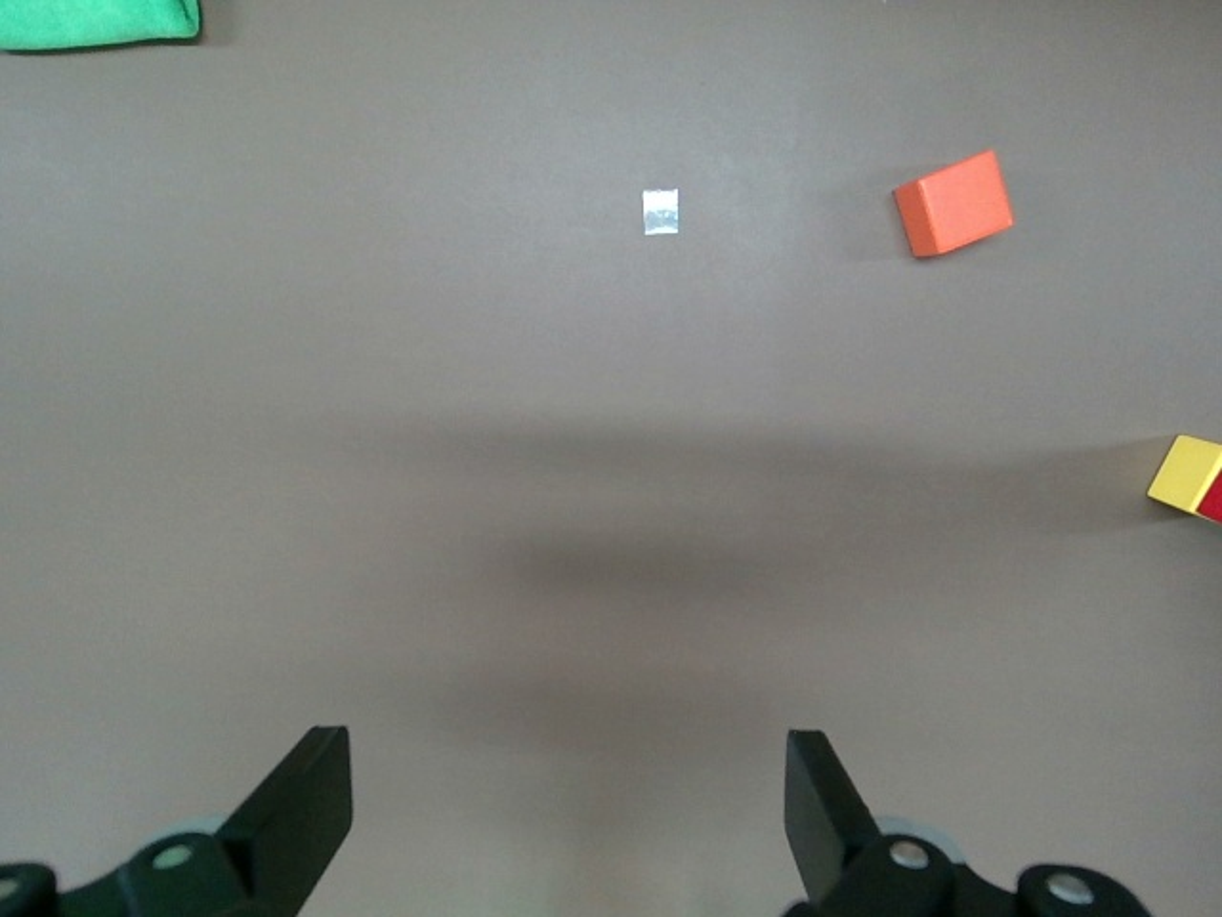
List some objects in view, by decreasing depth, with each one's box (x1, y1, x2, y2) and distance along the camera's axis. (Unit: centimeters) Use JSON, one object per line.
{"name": "silver square sticker", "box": [643, 189, 680, 235], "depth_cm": 51.9}
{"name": "orange block", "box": [894, 149, 1014, 258], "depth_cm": 46.7}

